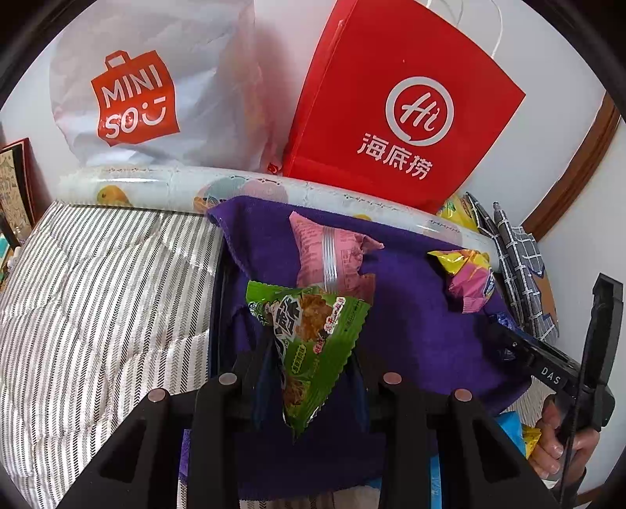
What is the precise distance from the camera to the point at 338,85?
17.6cm

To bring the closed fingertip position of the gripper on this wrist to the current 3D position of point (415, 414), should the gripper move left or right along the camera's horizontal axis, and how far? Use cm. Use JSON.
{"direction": "right", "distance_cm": 3.1}

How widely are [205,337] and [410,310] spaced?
181 millimetres

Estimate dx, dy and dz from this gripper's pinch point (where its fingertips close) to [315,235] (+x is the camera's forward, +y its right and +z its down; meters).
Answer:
(0.041, 0.005, -0.061)

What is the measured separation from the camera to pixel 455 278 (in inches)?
8.85

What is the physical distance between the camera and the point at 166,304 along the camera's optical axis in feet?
0.492

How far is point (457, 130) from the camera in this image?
202 millimetres

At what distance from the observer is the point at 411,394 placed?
65 mm

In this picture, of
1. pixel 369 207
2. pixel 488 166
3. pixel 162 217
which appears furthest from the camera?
pixel 488 166

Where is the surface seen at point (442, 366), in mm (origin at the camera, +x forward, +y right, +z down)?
(188, 125, 89)

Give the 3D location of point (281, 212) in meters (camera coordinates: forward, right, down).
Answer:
(0.199, -0.023, -0.050)

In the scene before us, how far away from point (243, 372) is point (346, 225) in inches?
6.79

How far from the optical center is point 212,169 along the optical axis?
0.187m

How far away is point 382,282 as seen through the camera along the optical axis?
22.5cm

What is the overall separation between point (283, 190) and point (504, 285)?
0.407 meters

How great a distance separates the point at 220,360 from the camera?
0.117 meters

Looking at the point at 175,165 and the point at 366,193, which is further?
the point at 366,193

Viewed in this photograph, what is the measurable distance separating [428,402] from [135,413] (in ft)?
0.313

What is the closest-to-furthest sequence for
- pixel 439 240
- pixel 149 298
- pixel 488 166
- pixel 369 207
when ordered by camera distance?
pixel 149 298, pixel 369 207, pixel 439 240, pixel 488 166

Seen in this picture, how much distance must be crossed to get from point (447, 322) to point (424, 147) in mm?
198

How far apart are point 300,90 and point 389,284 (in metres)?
0.268

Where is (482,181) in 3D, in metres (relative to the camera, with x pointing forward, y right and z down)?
(0.383, 0.365, -0.189)

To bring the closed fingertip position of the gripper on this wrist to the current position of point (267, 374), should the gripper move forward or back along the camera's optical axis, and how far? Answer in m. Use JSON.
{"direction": "back", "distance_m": 0.047}

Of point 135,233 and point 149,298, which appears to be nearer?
point 149,298

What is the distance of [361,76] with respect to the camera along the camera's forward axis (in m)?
0.167

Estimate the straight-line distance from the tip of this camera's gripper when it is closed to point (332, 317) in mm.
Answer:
46

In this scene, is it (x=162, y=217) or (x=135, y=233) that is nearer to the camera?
(x=135, y=233)
